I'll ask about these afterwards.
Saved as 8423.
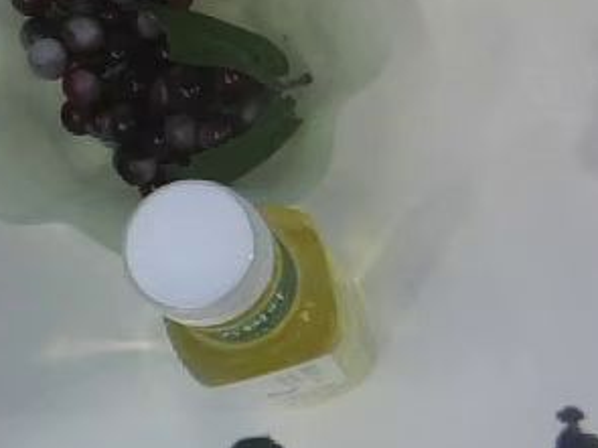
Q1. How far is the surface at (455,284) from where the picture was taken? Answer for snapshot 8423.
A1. 47.5 cm

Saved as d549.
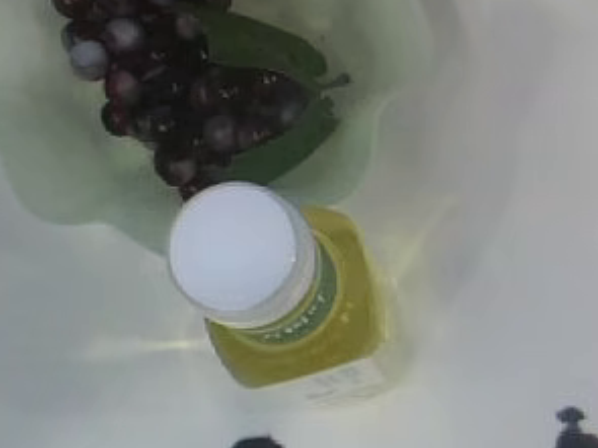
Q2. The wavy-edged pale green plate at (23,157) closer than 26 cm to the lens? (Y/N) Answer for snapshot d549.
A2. N

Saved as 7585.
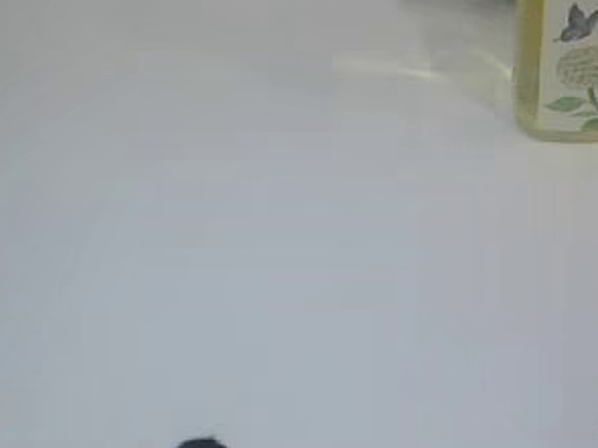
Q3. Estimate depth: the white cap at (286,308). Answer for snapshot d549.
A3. 29.4 cm

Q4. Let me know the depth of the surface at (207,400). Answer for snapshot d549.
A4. 48.3 cm

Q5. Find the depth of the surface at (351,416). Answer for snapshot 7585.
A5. 39.6 cm

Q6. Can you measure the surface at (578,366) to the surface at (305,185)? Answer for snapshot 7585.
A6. 15.8 cm

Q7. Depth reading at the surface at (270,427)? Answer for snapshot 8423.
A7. 47.2 cm

